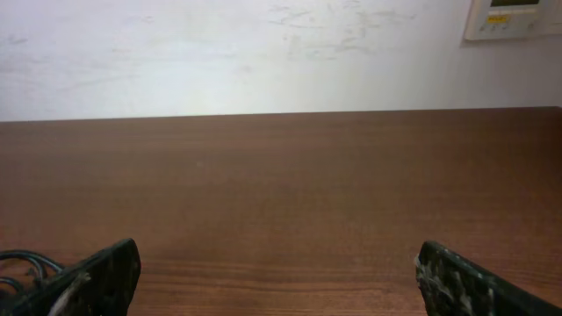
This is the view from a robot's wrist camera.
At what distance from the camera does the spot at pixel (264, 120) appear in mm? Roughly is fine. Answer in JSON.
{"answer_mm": 595}

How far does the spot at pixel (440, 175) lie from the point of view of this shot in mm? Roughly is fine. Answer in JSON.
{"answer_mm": 408}

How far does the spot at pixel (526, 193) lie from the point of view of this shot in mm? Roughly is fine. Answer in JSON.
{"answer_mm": 366}

